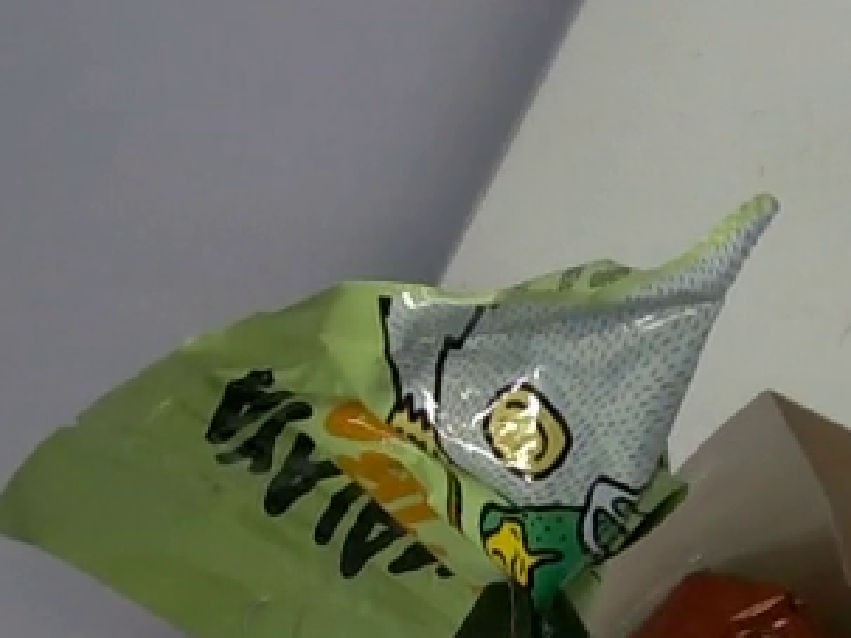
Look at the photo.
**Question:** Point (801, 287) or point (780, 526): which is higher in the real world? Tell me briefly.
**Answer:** Point (780, 526) is higher.

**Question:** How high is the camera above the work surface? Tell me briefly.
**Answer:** The camera is at 51.7cm.

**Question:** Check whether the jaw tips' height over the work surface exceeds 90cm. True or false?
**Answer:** false

